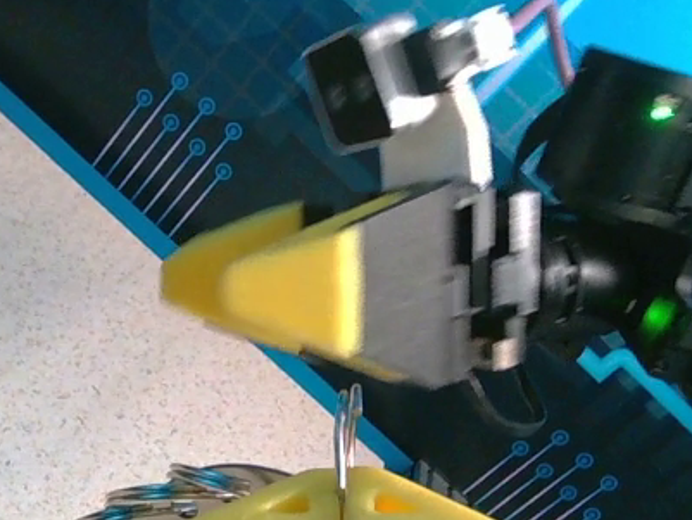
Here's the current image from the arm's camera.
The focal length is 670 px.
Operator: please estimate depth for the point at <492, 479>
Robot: Approximately 73.0 centimeters.
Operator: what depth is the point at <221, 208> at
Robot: Approximately 70.3 centimeters.
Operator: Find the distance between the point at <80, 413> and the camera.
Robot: Approximately 44.6 centimeters.
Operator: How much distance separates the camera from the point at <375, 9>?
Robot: Approximately 62.2 centimeters.
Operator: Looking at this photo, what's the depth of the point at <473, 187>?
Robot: Approximately 21.2 centimeters.
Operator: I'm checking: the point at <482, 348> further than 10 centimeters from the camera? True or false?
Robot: True.
